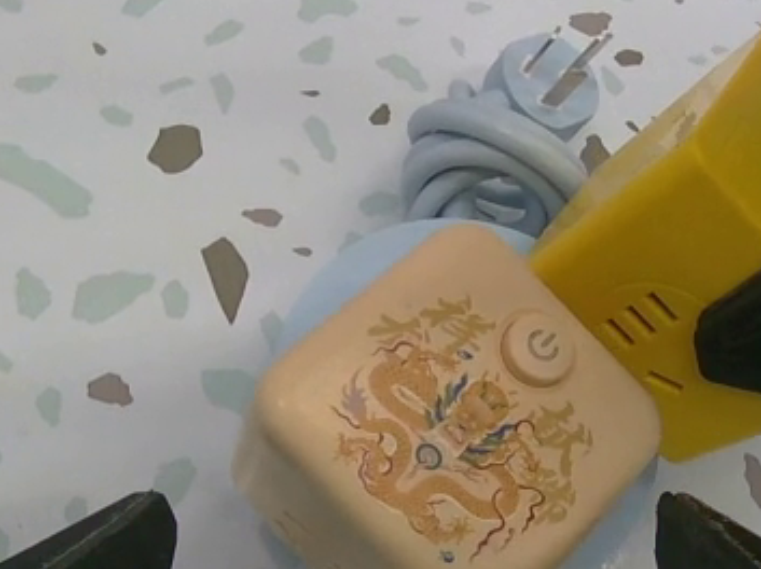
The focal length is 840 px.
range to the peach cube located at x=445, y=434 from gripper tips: 2.0 centimetres
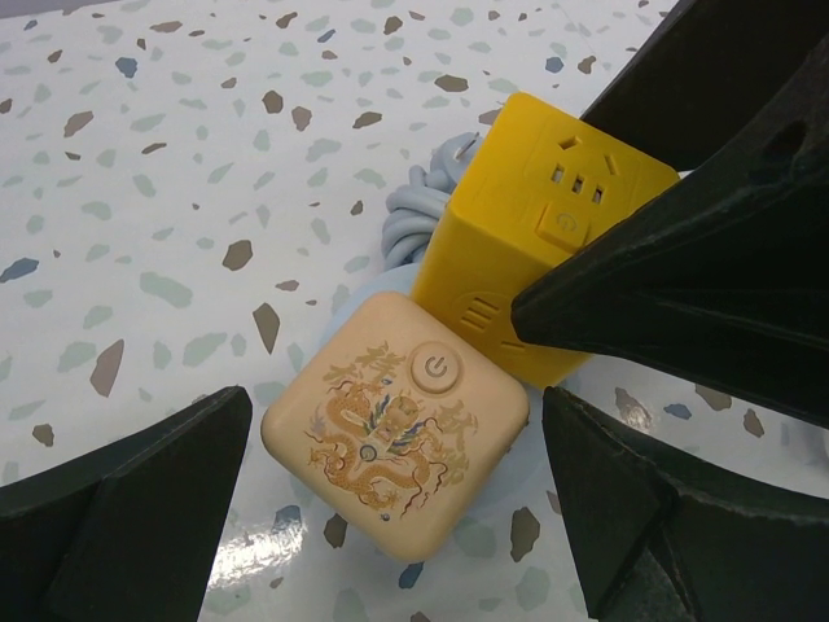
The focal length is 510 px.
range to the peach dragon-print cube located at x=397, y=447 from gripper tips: 2.1 centimetres
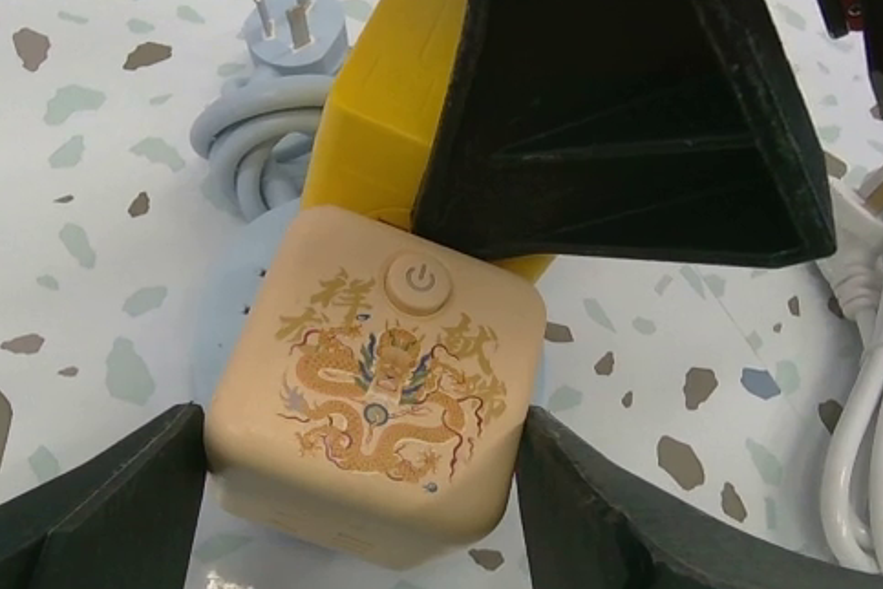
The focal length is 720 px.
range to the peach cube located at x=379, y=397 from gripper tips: 2.3 centimetres
